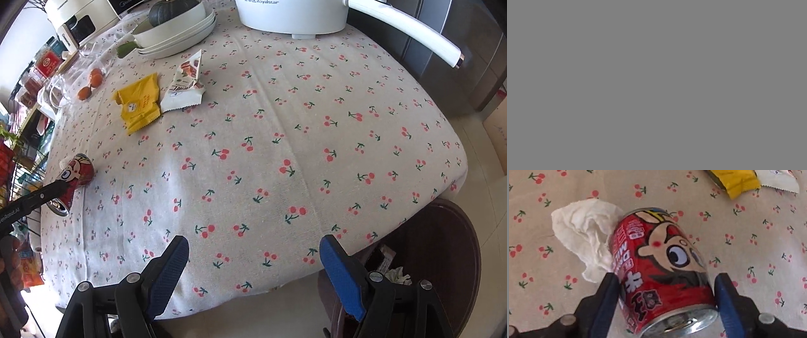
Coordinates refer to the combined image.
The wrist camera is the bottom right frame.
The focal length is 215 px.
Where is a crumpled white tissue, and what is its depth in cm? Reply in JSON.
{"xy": [584, 232], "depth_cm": 14.4}
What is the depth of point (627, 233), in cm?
13.3
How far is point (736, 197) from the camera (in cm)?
23.5
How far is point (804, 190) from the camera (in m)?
0.27
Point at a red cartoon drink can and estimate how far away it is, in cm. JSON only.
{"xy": [664, 270], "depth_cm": 11.2}
